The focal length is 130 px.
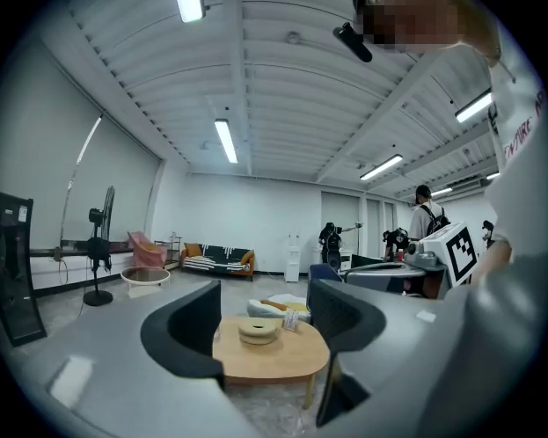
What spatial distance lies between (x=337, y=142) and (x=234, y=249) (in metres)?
3.548

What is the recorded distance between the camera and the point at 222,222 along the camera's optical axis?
3.604 meters

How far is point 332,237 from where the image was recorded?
3213mm

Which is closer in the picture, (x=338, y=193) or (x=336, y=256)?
(x=336, y=256)

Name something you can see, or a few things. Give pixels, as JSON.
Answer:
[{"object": "table", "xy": [282, 354]}]

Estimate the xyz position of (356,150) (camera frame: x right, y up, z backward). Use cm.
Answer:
(182.6, 150.0, -247.6)

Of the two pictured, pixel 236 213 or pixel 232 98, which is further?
pixel 236 213

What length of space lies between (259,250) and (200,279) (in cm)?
166.8

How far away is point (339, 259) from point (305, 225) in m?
1.350

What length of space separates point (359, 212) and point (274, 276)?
12.078 ft

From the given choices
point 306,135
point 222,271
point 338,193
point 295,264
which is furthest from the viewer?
point 338,193

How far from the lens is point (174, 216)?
3209 millimetres

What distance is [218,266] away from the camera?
2.760 metres

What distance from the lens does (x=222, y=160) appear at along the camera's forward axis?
3345 millimetres

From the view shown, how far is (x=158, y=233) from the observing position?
261.4cm

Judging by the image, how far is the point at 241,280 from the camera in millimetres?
2901

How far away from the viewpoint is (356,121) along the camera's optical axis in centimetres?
172.2

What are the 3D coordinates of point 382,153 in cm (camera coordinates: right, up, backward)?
(245.4, 147.9, -235.3)
